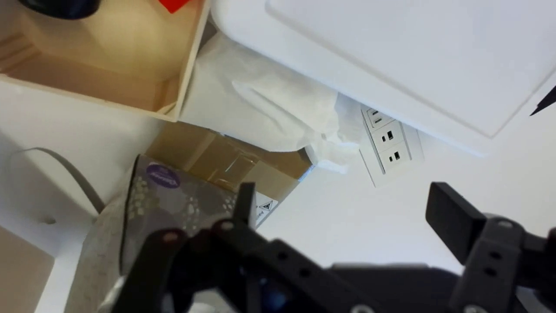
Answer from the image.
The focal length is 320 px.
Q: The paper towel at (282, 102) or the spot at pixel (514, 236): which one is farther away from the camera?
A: paper towel at (282, 102)
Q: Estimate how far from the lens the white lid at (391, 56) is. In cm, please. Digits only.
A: 24.5
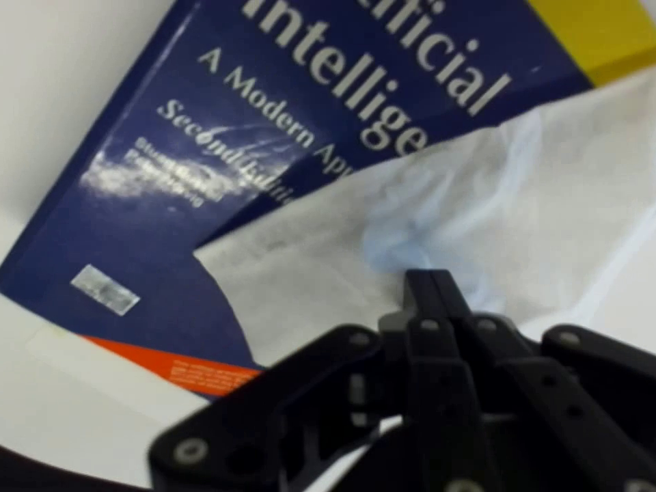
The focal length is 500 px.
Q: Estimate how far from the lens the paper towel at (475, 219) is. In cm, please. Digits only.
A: 17.8
